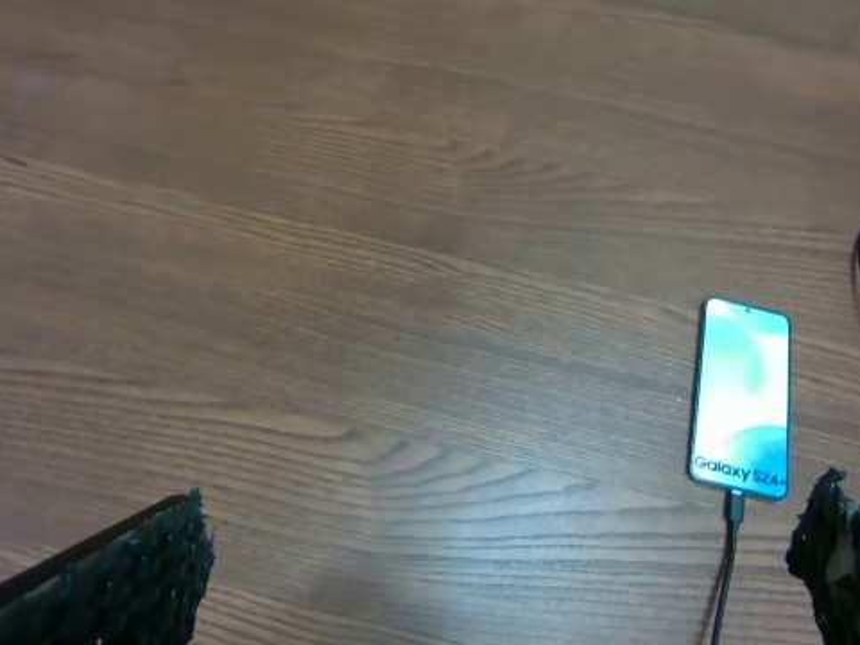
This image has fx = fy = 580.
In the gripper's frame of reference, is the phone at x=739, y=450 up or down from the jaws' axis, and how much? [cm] You'd move 21.1 cm down.
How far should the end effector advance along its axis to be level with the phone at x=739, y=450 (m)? 0.286 m from the fingertips.
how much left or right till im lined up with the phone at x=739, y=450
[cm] Around 19.3 cm to the right.
